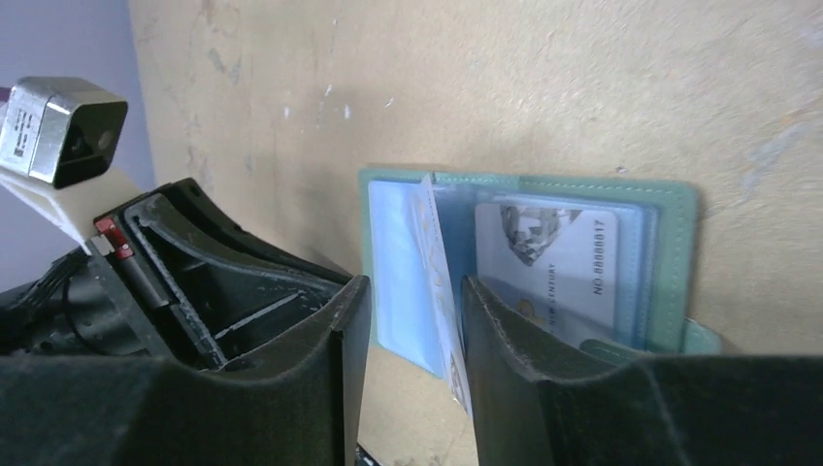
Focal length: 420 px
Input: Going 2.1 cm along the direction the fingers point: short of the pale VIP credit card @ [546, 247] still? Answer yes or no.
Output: no
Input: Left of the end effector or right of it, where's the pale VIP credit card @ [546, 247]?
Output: right
